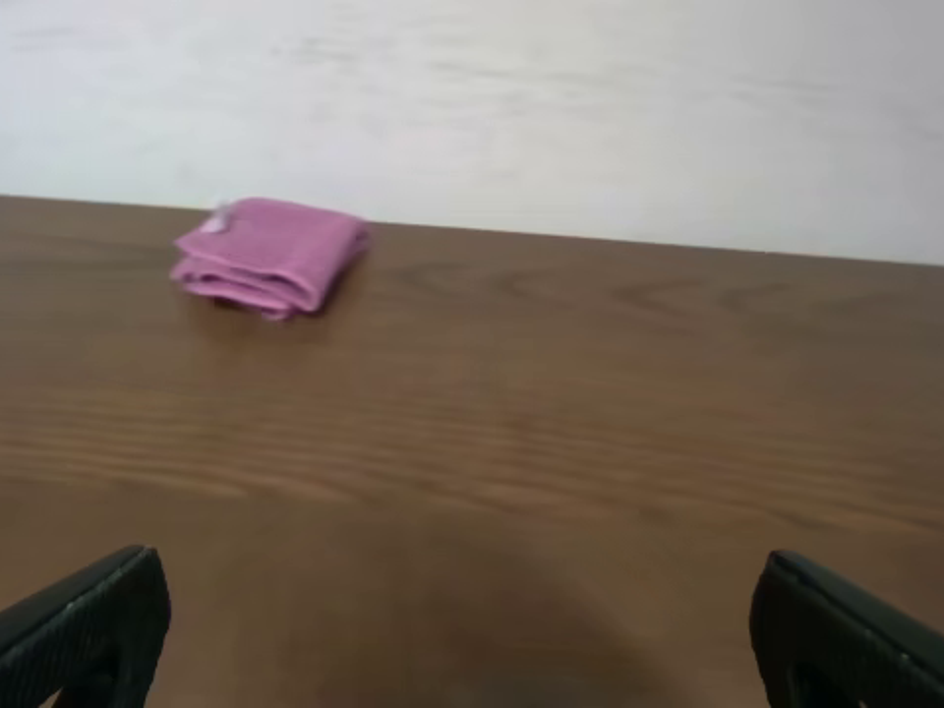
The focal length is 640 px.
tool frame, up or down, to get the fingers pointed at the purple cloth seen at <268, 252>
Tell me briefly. It's down in the gripper's frame.
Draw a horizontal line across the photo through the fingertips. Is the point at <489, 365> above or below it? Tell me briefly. The point at <489, 365> appears above the fingertips in the photo.
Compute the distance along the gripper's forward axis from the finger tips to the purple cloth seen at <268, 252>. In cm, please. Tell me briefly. About 40.9 centimetres, forward only.
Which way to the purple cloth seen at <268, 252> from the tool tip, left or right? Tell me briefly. Left, judging by the image.
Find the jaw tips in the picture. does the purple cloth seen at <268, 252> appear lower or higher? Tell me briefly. In the picture, the purple cloth seen at <268, 252> appears higher than the jaw tips.
